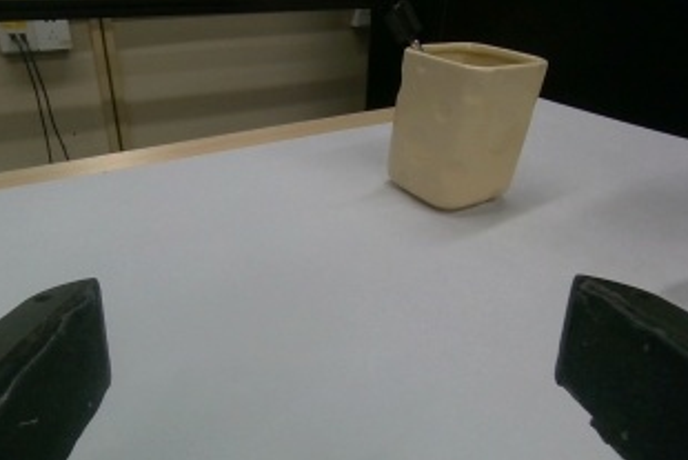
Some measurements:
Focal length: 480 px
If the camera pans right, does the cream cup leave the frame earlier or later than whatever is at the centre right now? later
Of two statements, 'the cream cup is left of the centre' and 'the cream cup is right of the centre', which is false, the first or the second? the first
